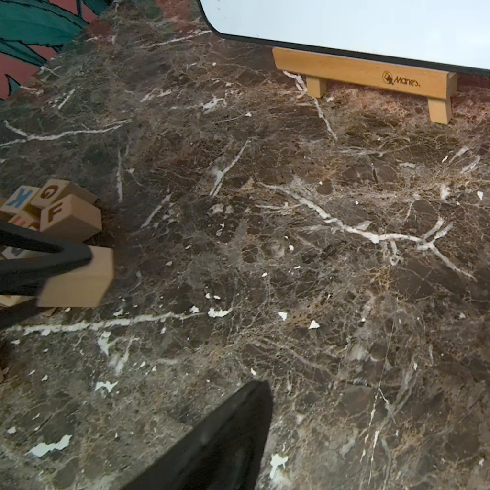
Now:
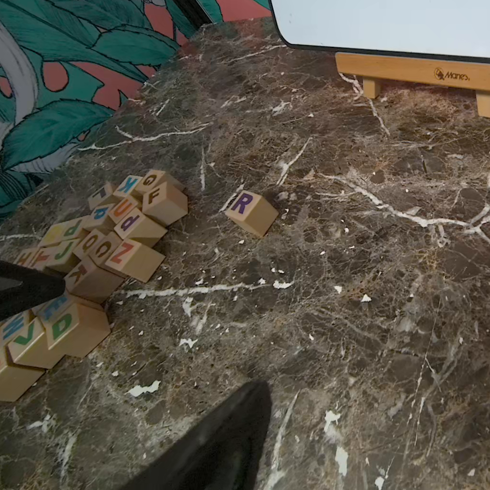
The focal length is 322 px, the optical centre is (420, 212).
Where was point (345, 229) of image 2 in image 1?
[290, 247]
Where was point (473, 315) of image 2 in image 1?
[427, 338]
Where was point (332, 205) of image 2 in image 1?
[274, 219]
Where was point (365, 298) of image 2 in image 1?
[313, 324]
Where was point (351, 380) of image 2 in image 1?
[299, 417]
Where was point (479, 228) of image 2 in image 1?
[432, 243]
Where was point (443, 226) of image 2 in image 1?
[395, 242]
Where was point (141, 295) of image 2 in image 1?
[44, 331]
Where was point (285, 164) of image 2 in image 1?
[219, 172]
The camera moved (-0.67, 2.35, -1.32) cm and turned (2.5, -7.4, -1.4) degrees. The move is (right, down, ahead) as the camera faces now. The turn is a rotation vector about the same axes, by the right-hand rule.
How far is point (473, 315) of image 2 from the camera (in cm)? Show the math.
In image 1: (427, 338)
Lens distortion: small, but non-square pixels can throw off triangulation
Depth ≈ 23.5 cm
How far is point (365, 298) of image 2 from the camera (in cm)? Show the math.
In image 1: (313, 324)
Lens distortion: small, but non-square pixels can throw off triangulation
Depth ≈ 26.5 cm
